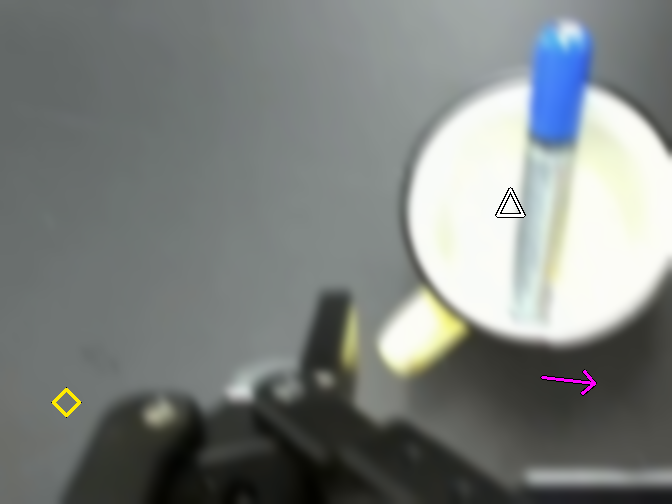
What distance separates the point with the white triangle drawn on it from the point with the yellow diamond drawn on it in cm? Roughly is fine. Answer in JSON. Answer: {"answer_cm": 24}
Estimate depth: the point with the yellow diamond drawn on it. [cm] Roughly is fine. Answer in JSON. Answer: {"answer_cm": 37}
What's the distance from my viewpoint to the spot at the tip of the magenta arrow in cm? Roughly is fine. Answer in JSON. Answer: {"answer_cm": 31}
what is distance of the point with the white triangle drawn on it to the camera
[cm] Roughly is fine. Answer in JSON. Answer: {"answer_cm": 25}
